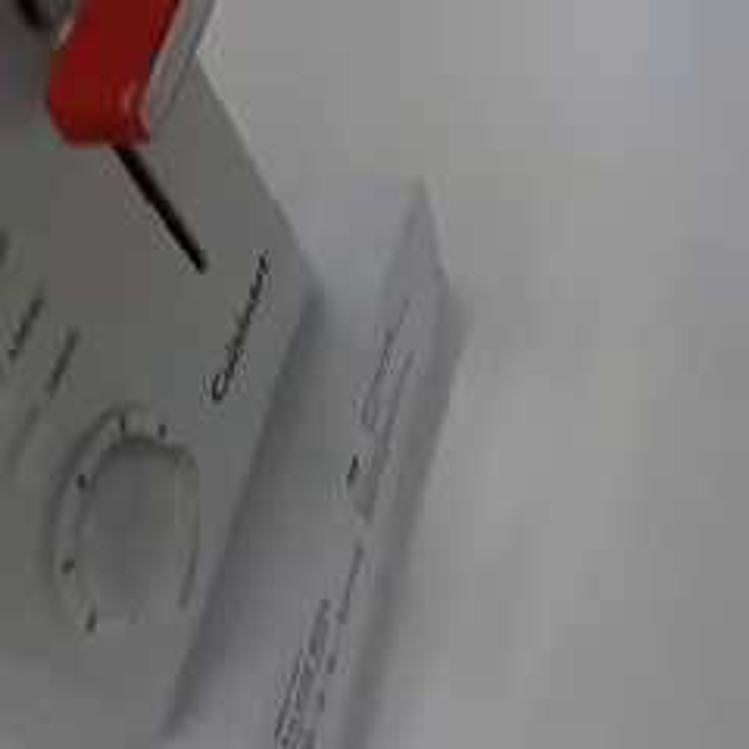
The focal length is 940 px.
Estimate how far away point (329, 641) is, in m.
0.276
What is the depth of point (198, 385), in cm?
24.1
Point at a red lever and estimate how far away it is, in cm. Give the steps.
Position in the image: (113, 63)
Endpoints: (70, 38), (177, 89)
Span in the image = sqrt((177 - 70)**2 + (89 - 38)**2) = 119 px
Actual span ~ 2.2 cm
Depth = focal length * actual span / span in the image = 940 * 2.2 / 119 = 17.4 cm
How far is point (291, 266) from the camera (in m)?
0.285
